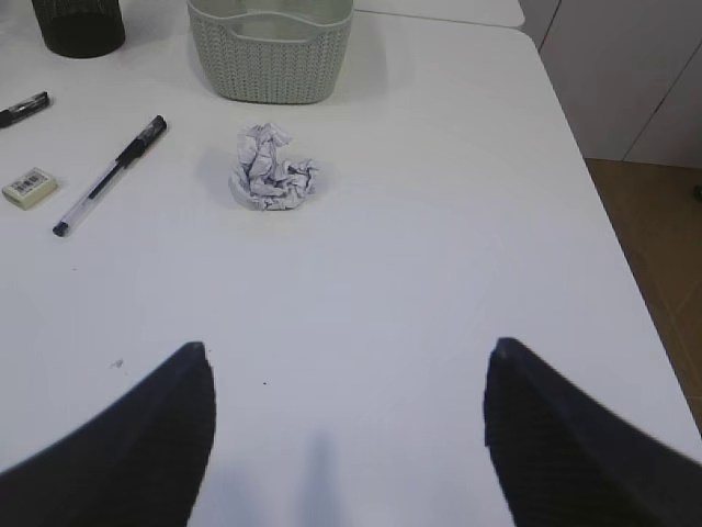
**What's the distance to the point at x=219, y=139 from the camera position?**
49.8 centimeters.

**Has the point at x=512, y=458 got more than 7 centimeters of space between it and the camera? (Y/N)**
Y.

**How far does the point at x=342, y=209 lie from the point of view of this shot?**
45.8 centimeters.

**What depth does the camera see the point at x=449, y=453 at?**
33.5 centimeters.

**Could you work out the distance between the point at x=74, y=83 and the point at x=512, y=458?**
55.4 centimeters.

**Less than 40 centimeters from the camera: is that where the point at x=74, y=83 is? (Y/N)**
N.

